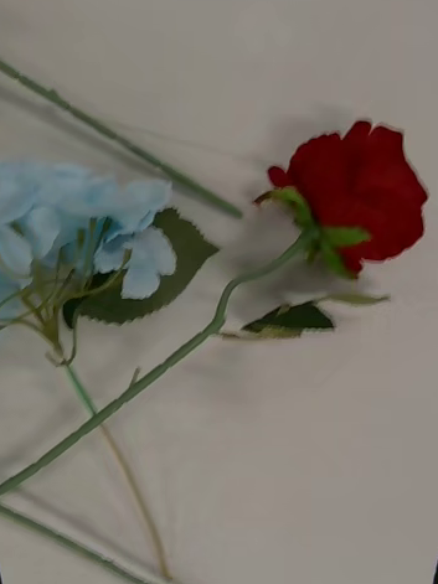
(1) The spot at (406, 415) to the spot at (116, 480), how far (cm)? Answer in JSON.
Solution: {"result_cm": 20.6}
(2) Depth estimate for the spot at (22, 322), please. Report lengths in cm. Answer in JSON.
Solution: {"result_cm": 27.9}
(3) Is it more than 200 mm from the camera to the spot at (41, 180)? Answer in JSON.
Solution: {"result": true}
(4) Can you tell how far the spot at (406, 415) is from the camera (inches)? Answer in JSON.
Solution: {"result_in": 13.5}
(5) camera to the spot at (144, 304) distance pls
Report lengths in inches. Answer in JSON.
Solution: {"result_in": 12.5}
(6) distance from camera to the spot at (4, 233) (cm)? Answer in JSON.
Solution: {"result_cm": 23.9}
